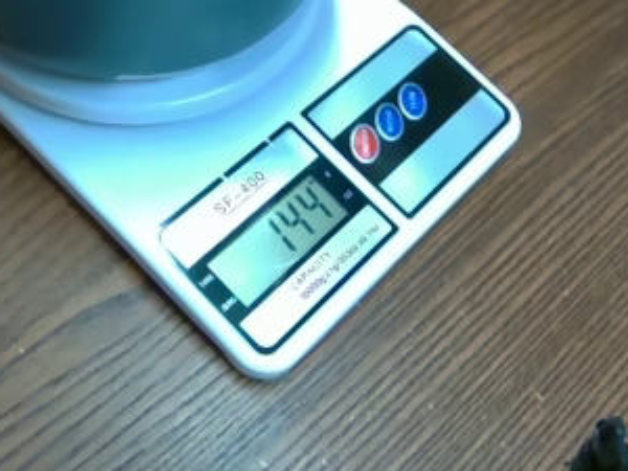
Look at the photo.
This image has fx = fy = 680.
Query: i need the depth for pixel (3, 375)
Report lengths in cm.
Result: 21.4 cm.
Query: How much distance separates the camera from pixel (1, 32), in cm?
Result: 18.8 cm.
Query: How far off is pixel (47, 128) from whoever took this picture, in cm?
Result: 23.4 cm.
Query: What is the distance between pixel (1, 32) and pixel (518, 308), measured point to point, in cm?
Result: 19.6 cm.
